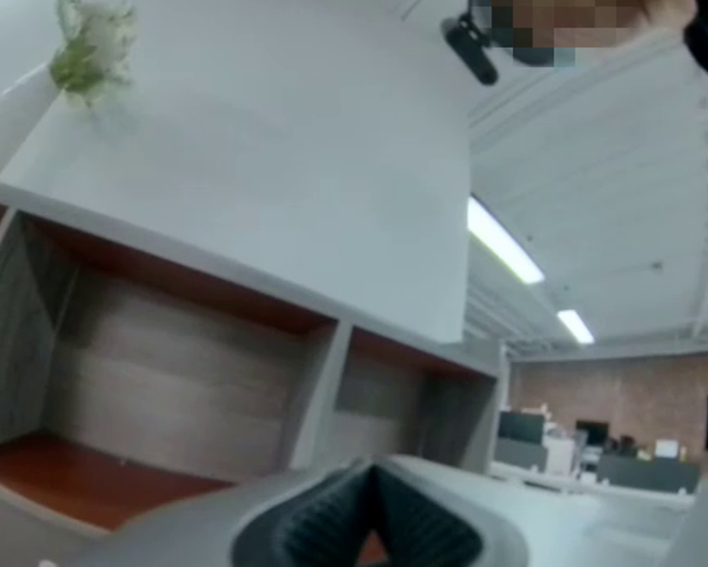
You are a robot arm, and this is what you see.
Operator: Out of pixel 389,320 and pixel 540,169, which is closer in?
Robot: Pixel 389,320
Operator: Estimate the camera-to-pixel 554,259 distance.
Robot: 2.15 m
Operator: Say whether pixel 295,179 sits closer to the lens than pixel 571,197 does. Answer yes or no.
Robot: Yes
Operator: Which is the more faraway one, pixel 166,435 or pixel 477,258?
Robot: Pixel 477,258
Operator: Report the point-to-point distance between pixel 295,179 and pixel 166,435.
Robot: 0.39 m
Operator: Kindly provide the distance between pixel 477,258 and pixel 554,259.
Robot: 0.82 m
